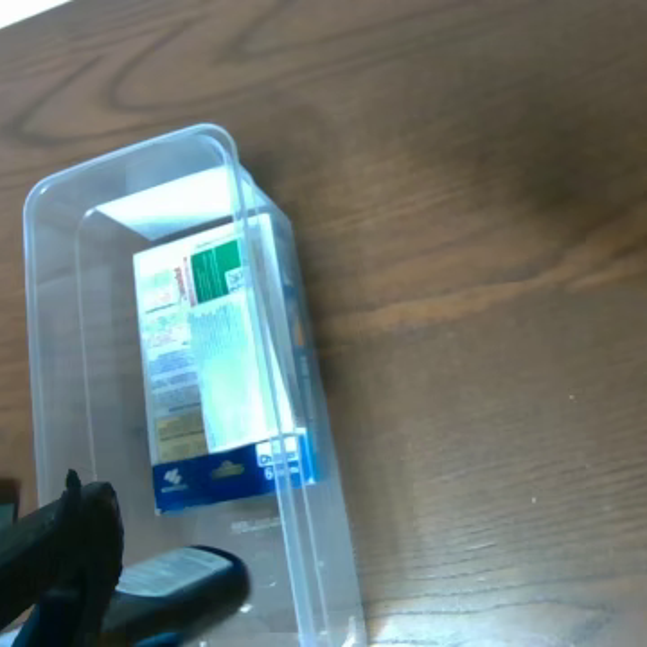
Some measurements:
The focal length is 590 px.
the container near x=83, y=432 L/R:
left
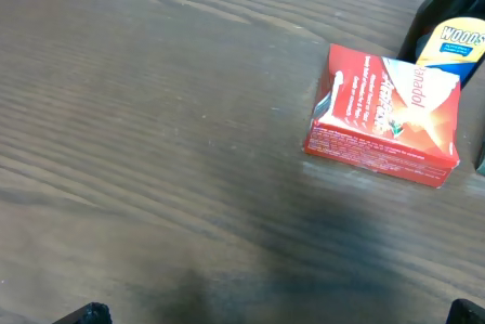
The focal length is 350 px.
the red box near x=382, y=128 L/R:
right
